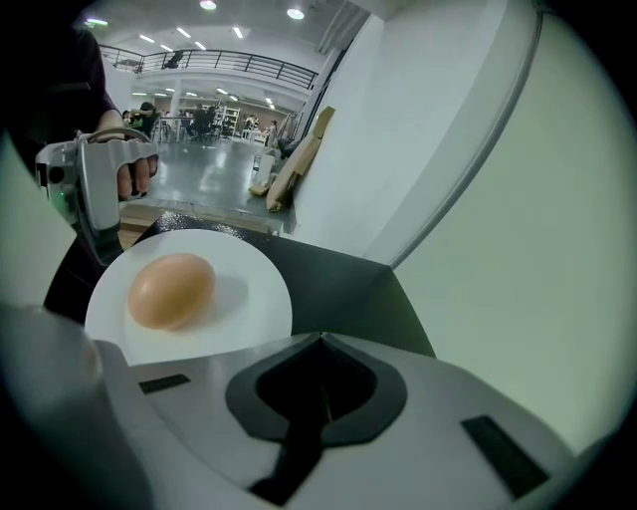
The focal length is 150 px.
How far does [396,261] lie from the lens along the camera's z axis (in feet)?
1.838

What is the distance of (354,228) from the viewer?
0.617 metres

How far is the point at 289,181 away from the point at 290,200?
405 mm

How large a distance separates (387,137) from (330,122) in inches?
40.38

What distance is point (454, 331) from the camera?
332mm

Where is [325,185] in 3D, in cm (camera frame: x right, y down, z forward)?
(2.6, -48.6, 97.4)

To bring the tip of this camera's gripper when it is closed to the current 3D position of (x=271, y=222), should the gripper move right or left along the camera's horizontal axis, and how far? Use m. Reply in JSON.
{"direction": "left", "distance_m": 0.554}

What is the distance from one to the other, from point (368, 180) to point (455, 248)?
410mm

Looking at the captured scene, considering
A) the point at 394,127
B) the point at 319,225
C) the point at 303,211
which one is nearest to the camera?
the point at 394,127

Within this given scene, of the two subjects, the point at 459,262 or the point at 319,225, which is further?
the point at 319,225

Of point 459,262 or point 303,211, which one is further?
point 303,211

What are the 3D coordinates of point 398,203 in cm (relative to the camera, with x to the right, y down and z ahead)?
(22.9, -15.9, 41.1)

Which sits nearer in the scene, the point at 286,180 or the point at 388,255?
the point at 388,255

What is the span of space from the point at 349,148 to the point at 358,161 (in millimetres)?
187

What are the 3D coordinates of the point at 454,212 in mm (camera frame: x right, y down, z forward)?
(429, -143, 386)

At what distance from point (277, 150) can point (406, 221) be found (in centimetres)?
306.4

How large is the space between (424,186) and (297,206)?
1.342m

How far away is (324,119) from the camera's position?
1.145 metres

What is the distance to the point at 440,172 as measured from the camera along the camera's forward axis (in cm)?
34.1

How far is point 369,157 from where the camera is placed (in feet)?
1.900

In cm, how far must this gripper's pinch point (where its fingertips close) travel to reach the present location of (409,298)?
50.9

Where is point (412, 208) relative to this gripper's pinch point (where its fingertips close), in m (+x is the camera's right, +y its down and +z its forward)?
(0.290, -0.204, 0.314)

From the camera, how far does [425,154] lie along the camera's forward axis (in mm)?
328

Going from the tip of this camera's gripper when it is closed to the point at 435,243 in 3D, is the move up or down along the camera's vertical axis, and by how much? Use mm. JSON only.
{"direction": "up", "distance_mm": 98}

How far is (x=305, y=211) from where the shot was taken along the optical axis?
127.2 cm

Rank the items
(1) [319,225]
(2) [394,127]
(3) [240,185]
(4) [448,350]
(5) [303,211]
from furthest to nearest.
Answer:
(3) [240,185]
(5) [303,211]
(1) [319,225]
(2) [394,127]
(4) [448,350]

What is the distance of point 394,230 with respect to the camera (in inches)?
18.61
